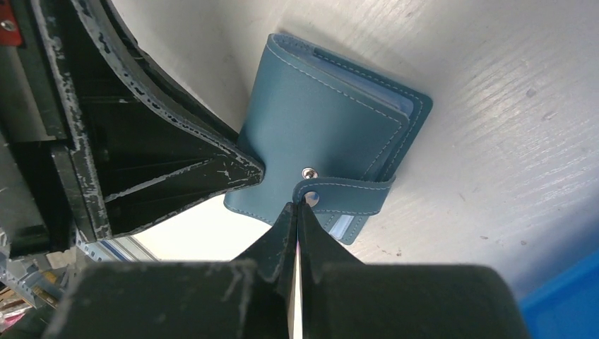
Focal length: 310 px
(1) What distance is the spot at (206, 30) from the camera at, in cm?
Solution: Roughly 15.7 cm
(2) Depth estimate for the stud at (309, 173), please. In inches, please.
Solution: Roughly 6.0 in
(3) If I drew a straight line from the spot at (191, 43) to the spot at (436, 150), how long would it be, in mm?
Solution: Roughly 138 mm
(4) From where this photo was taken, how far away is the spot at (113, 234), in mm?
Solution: Roughly 127 mm
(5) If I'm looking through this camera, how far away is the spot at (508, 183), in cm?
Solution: Roughly 13.8 cm
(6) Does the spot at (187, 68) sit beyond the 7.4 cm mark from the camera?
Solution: Yes
